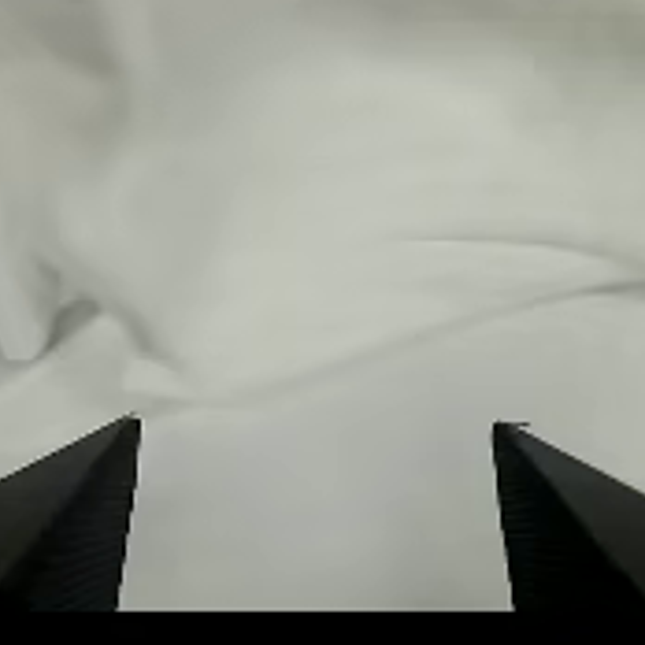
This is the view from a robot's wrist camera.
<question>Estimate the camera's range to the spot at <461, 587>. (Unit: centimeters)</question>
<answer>Looks like 32.6 centimeters.</answer>
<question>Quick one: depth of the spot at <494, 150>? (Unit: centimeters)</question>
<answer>About 23.3 centimeters.</answer>
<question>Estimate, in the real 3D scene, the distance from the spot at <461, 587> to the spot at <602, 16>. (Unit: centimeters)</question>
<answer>Around 20.2 centimeters, point to point.</answer>
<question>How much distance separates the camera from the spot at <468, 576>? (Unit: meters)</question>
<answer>The camera is 0.325 meters from the spot at <468, 576>.</answer>
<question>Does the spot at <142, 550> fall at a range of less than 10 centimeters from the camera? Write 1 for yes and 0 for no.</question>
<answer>0</answer>
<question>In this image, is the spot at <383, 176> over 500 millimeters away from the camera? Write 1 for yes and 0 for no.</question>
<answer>0</answer>
